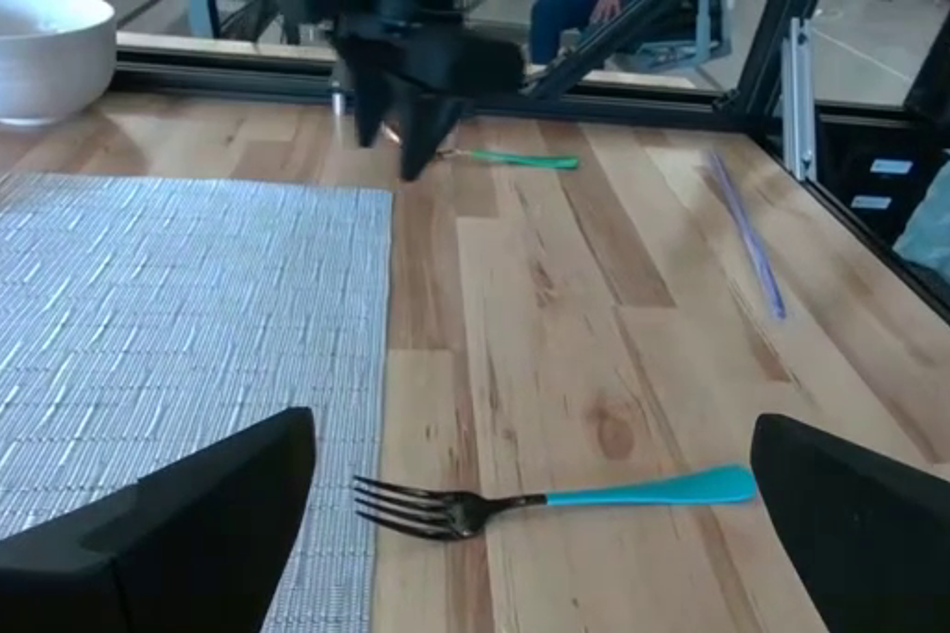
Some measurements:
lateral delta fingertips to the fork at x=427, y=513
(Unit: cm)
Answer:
3.7 centimeters left
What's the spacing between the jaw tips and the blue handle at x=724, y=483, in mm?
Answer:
189 millimeters
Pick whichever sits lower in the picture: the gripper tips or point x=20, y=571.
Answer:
point x=20, y=571
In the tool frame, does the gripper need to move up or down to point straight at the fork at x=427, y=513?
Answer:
down
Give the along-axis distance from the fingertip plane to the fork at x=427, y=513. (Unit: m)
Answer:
0.106 meters
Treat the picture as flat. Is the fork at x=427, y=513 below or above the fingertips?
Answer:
below
